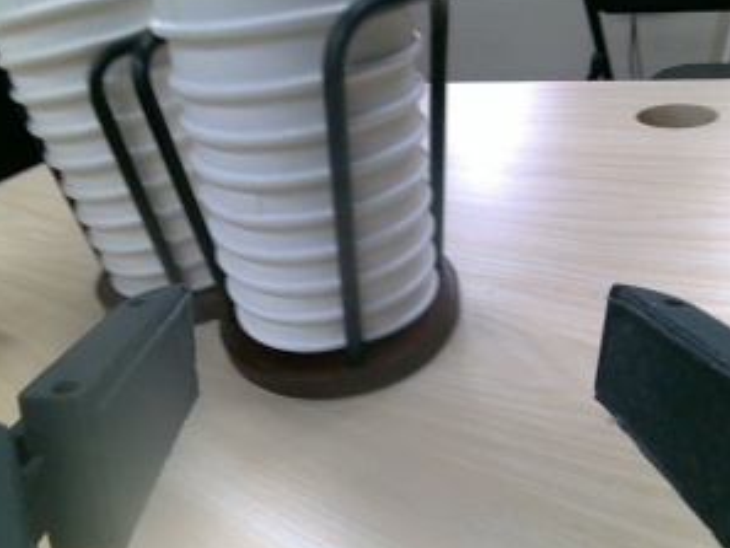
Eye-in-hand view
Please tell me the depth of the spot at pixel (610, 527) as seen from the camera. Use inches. 5.8
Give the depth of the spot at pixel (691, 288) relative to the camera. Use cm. 22.4
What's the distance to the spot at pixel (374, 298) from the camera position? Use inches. 7.7
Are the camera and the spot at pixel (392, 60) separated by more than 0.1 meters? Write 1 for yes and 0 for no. 1
